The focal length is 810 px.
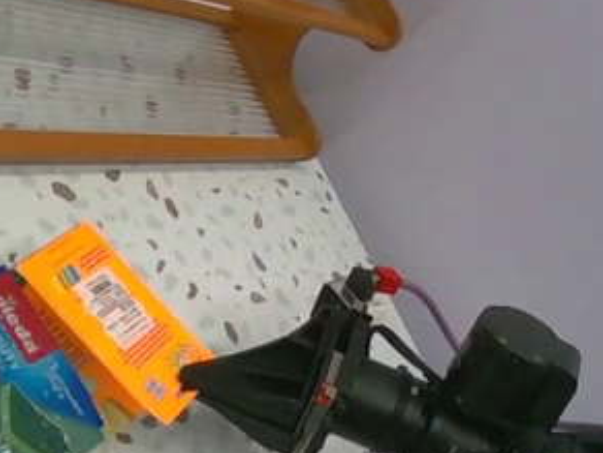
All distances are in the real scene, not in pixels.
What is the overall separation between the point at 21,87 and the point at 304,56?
1.439ft

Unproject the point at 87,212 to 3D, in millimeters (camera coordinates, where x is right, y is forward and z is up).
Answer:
(-162, 605, 11)

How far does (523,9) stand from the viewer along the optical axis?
0.857 metres

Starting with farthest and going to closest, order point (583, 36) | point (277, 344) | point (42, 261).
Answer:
point (583, 36) > point (277, 344) > point (42, 261)

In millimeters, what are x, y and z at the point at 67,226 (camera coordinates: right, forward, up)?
(-170, 579, 0)

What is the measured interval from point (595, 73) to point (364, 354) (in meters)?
0.451

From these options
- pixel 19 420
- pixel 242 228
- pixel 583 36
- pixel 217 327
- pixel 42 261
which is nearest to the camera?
pixel 19 420

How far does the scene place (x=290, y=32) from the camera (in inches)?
35.00

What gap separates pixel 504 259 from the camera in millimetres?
873

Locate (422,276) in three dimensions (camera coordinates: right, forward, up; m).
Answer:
(0.135, 0.921, -0.057)

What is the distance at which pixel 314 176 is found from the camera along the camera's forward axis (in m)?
0.920

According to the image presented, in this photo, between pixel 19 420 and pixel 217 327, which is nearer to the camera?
pixel 19 420

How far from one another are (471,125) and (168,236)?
0.382 metres

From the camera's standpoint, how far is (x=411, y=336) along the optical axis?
0.912 metres

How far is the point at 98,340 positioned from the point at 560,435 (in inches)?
11.63

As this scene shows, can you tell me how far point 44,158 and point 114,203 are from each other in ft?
0.238

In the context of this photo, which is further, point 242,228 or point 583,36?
point 583,36

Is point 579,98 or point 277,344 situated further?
point 579,98

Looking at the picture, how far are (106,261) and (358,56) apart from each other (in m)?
0.522

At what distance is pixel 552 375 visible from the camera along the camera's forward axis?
475mm

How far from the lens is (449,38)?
898 mm

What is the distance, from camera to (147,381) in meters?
0.486

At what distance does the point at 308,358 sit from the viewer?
52.1cm
